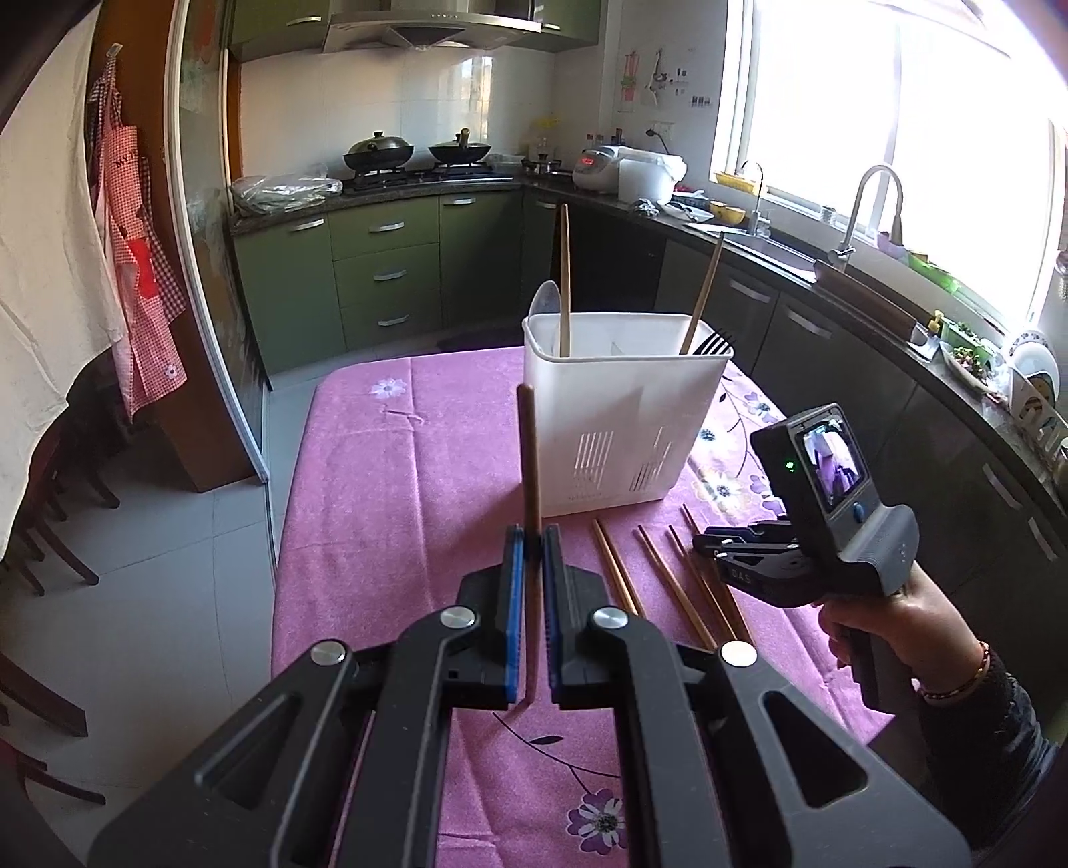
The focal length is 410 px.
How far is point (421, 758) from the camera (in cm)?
4.3
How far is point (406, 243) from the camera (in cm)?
154.8
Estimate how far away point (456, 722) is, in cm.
21.2
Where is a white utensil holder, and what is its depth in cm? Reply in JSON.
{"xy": [621, 428], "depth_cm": 28.5}
